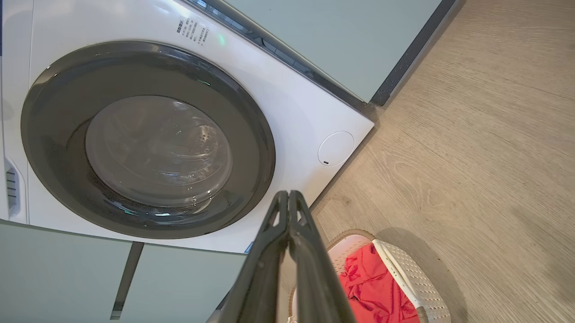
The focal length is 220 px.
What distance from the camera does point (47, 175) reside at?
1.398 feet

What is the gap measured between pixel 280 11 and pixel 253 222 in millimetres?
564

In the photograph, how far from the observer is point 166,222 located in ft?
1.931

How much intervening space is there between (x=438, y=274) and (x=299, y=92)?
0.459 metres

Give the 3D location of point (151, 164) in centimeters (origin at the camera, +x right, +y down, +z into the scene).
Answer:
(-32.3, 1.2, 52.8)

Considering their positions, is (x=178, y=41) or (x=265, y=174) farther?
(x=265, y=174)

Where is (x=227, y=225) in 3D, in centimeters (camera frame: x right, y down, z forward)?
(-16.5, 18.7, 62.8)

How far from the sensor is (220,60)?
16.53 inches

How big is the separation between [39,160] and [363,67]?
2.340ft

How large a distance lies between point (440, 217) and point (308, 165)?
32.7 cm

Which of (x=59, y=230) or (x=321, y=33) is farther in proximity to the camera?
(x=59, y=230)

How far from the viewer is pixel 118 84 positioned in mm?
388

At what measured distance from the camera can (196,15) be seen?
377mm

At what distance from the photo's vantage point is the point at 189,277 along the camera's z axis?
31.33 inches

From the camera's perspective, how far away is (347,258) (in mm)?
476

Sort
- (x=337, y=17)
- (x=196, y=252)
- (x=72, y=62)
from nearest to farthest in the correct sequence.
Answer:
(x=72, y=62) < (x=337, y=17) < (x=196, y=252)

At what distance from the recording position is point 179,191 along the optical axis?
586 millimetres

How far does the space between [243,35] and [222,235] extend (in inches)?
22.21

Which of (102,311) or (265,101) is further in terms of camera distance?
(102,311)

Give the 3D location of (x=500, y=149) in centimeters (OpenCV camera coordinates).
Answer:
(38.9, -1.9, 38.4)

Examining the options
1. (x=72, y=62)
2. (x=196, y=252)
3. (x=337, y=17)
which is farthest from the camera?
(x=196, y=252)

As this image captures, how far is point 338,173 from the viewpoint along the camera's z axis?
2.335ft

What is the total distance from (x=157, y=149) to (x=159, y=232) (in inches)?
9.19
